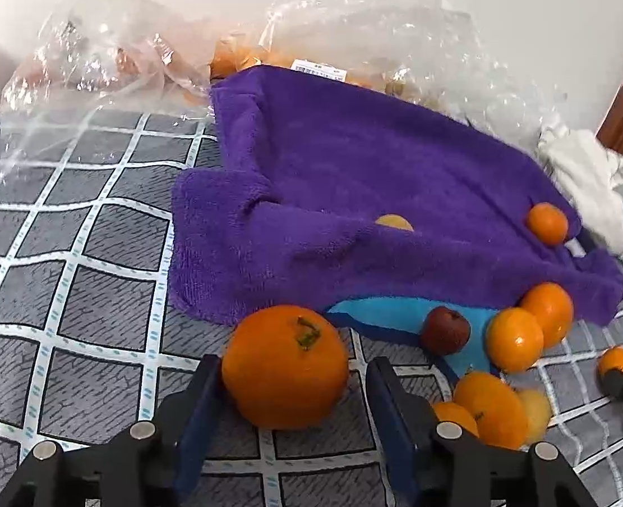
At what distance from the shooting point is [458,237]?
0.735 ft

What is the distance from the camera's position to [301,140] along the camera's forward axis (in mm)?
251

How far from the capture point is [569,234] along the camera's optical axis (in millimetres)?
276

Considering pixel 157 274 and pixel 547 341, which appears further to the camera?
pixel 547 341

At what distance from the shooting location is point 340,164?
0.795 ft

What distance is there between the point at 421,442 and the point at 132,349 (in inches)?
4.03

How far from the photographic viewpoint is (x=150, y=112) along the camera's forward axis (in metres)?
0.221

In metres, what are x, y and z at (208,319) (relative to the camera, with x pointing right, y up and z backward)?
(-0.041, -0.026, -0.131)

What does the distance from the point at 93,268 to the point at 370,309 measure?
5.03 inches

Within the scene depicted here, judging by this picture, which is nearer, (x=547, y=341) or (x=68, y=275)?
(x=68, y=275)

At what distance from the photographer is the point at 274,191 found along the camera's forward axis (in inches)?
5.45

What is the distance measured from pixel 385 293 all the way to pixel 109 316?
122 millimetres

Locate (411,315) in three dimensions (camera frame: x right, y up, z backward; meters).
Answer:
(0.050, -0.030, -0.165)

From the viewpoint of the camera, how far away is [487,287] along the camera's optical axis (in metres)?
0.171

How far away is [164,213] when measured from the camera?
0.164 metres

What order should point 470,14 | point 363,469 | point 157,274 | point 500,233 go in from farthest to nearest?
point 470,14 > point 500,233 > point 157,274 > point 363,469

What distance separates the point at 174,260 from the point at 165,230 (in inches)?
1.08

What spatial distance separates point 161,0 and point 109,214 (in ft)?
1.129

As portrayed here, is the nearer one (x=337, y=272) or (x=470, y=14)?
(x=337, y=272)

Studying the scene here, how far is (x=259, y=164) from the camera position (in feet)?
0.541

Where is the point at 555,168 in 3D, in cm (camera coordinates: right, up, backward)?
(35.0, 12.8, -39.3)

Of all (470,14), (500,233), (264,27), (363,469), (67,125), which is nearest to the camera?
(363,469)

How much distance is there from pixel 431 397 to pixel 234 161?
143mm
